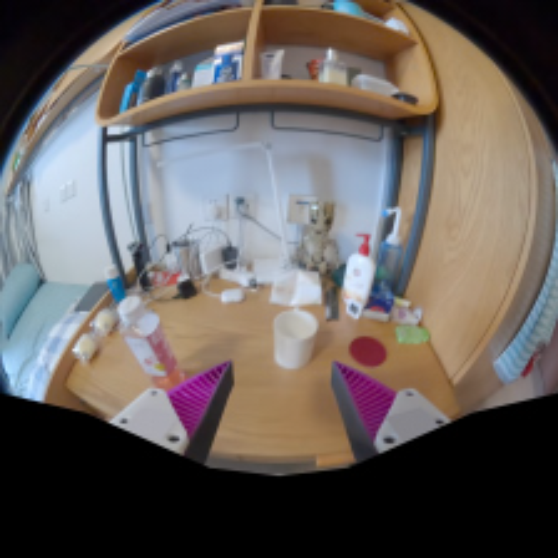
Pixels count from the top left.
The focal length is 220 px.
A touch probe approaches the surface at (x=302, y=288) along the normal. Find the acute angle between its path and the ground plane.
23 deg
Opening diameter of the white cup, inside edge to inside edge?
2.8 in
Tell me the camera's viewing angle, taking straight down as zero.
58 deg
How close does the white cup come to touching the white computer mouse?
7.0 in
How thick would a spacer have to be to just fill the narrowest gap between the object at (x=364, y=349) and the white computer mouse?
11.3 in
